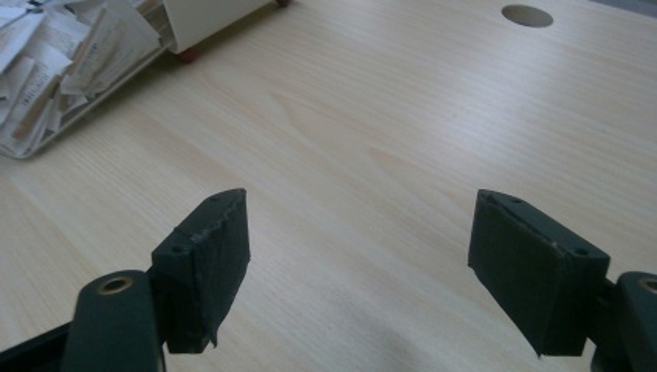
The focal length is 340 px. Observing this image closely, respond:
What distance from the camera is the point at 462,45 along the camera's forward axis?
0.963 ft

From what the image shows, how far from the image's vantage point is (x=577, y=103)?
24.9 centimetres

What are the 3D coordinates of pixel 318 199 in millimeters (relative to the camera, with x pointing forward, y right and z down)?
(186, -5, 7)

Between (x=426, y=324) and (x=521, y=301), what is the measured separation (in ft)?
0.262

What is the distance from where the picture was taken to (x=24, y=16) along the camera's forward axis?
0.194m

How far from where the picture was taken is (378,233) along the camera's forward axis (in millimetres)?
174

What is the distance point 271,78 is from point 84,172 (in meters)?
0.137

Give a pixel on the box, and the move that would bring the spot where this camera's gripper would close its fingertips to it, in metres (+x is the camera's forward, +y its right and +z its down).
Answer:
(209, 20), offset (0.135, -0.096, -0.128)

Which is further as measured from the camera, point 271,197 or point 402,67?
point 402,67

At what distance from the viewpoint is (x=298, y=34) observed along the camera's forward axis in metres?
0.294

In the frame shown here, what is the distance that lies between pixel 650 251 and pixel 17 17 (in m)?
0.368

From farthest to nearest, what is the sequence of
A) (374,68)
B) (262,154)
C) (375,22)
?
(375,22)
(374,68)
(262,154)

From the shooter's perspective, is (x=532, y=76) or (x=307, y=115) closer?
(x=307, y=115)

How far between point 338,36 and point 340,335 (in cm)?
24.7

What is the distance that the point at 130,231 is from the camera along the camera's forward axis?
17.0 centimetres

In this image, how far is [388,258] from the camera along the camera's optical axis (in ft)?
0.544

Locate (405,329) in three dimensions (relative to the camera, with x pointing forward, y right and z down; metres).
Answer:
(0.145, 0.033, 0.062)

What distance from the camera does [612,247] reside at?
174 millimetres

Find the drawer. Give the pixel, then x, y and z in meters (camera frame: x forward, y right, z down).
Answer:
(55,79), at (0.187, -0.152, -0.059)
